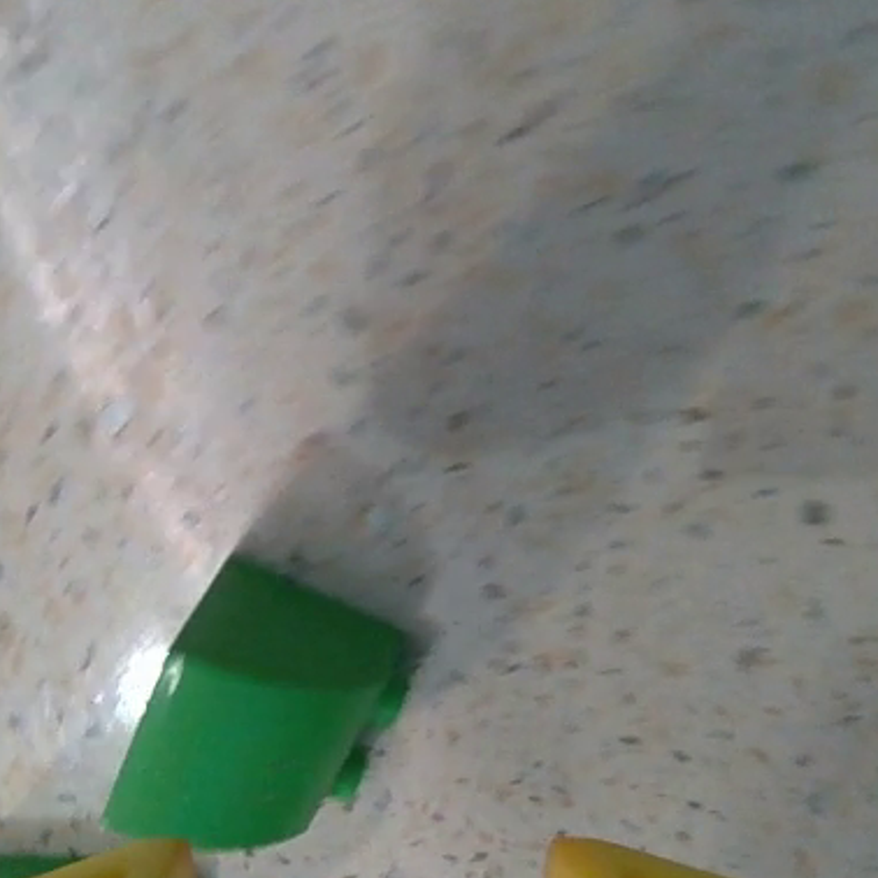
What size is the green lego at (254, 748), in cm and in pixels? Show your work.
True size ~ 4.1 cm
Edge pixels: (208, 851), (324, 593)
Apparent size = sqrt((324 - 208)**2 + (851 - 593)**2) = 283 px
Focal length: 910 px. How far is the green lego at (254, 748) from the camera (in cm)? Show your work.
Distance from the camera = focal length * true size / apparent size = 910 * 4.1 / 283 = 13.2 cm
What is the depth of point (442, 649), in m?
0.14
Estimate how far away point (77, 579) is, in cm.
14.7
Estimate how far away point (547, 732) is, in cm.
14.7
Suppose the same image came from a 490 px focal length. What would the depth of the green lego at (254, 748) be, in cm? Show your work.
Distance from the camera = focal length * true size / apparent size = 490 * 4.1 / 283 = 7.1 cm
